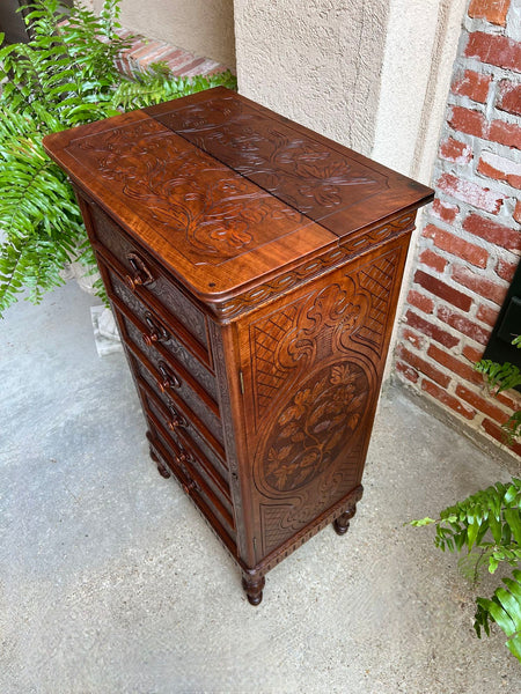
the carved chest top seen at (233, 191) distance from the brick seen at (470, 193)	2.4 ft
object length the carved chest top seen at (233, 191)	2.3 ft
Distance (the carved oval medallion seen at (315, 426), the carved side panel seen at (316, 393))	0.3 ft
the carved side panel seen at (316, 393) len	2.1 ft
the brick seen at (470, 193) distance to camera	6.1 ft
